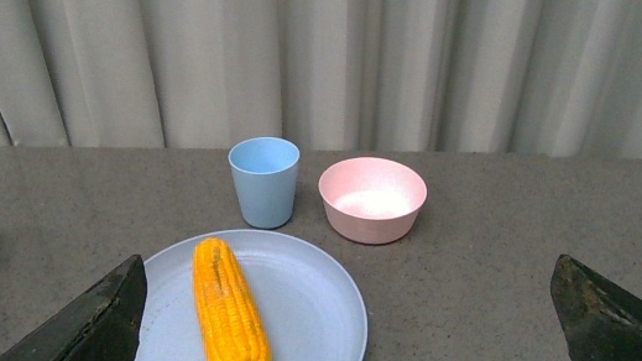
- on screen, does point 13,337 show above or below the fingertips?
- below
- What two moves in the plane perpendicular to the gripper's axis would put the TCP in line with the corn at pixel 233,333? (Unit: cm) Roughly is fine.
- 6 cm to the left; 23 cm down
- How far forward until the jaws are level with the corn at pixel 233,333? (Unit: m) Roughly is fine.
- about 0.18 m
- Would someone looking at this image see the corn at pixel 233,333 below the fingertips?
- yes
